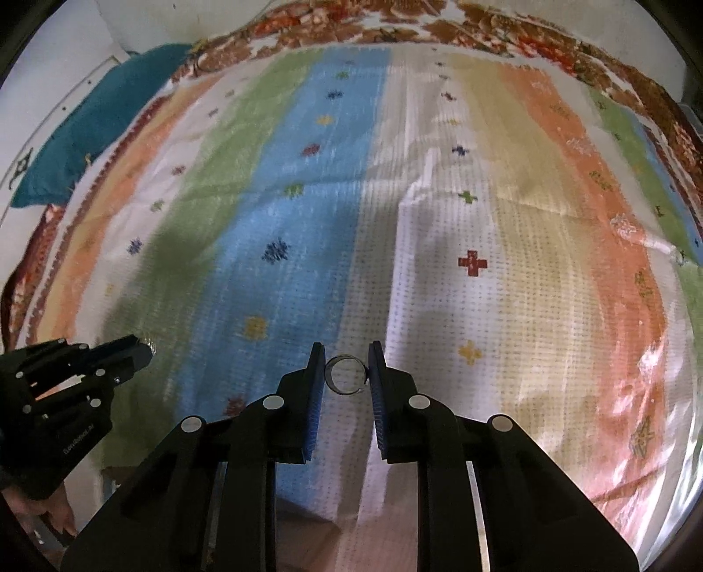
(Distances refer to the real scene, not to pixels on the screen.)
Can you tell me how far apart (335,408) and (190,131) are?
1.351 ft

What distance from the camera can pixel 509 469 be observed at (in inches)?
1.88

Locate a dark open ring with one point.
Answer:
[346, 374]

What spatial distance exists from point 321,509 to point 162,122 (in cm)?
61.9

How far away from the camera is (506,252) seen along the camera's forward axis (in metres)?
0.166

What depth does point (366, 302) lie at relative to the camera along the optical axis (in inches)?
6.63

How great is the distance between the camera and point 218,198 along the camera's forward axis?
0.765 feet

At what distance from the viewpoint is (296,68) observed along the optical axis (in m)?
0.333

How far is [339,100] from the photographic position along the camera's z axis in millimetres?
269

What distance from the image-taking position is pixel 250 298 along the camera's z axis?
18.5 centimetres

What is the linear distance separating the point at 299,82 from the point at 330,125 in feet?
0.480

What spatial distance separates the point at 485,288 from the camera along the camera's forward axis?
159 mm

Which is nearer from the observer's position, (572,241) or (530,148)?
(572,241)

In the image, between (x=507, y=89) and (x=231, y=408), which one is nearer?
(x=231, y=408)

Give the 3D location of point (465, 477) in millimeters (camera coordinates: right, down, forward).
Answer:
(27, 44, 48)

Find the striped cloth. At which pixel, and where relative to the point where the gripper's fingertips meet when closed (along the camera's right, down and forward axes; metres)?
(439,241), offset (0.059, -0.068, 0.048)

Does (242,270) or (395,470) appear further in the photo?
(242,270)

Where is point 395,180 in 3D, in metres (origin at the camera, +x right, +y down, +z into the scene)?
(0.036, -0.086, 0.203)

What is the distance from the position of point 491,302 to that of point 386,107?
0.774ft
